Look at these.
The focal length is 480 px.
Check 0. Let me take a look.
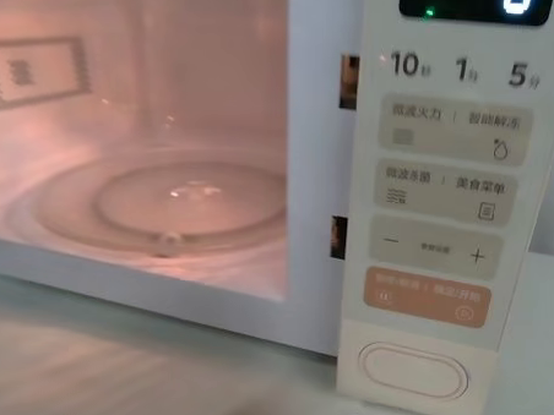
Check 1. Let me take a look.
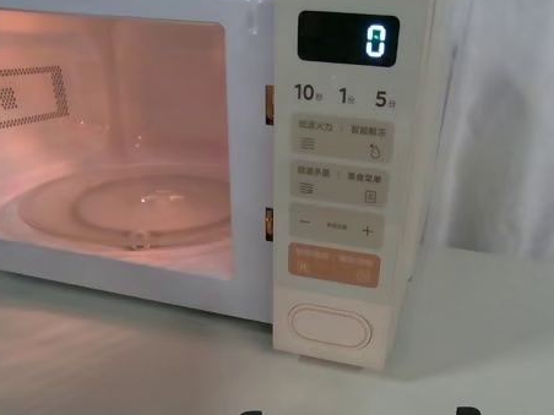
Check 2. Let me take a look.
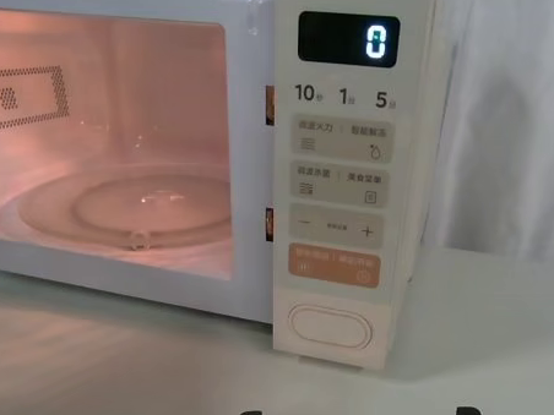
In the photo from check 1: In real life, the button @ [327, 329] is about 5.8cm long.
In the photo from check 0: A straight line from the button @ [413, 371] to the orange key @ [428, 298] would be 4.7cm long.
